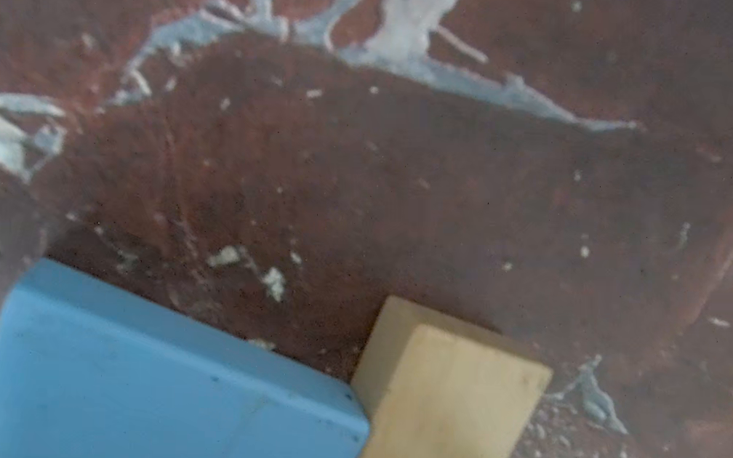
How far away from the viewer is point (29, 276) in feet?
0.210

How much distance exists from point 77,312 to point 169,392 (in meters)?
0.018

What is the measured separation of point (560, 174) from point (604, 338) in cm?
3.8

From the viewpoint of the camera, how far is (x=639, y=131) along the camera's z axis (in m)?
0.106

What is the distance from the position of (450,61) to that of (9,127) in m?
0.072

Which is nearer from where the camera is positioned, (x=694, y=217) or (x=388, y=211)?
(x=388, y=211)

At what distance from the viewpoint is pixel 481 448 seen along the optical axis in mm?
93

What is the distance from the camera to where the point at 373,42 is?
8.5 centimetres

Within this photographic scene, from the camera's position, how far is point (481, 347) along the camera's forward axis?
0.289 ft

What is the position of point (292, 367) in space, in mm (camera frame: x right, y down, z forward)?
(-14, 24, 86)

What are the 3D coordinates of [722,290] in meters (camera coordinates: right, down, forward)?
(0.077, 0.014, 0.123)

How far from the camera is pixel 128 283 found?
0.259 feet

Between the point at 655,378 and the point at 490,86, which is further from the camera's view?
the point at 655,378

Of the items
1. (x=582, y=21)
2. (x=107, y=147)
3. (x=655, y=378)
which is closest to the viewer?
(x=107, y=147)

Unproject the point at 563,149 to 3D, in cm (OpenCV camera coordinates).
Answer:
(3.5, -1.3, 10.1)

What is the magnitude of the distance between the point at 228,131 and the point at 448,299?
0.170 feet

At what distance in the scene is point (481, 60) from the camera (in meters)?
0.092

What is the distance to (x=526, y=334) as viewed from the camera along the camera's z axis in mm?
109

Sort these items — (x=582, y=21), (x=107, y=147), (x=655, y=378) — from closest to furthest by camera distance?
(x=107, y=147) → (x=582, y=21) → (x=655, y=378)

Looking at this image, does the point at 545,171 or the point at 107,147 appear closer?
the point at 107,147

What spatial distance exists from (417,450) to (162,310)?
51mm

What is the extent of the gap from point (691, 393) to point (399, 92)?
0.099 m

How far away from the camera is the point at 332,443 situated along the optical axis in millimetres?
81
